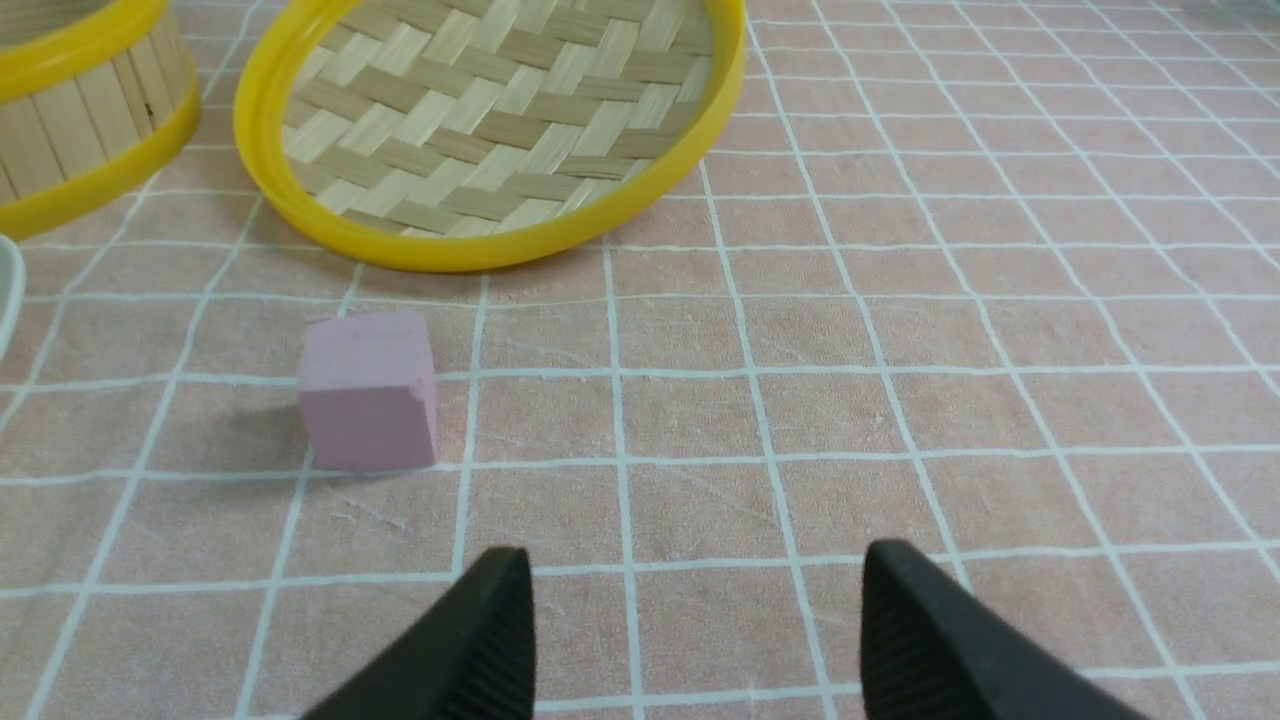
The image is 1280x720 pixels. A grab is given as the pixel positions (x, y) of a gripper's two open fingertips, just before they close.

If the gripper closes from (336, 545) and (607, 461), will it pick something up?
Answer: No

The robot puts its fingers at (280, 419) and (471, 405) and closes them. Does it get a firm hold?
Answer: Yes

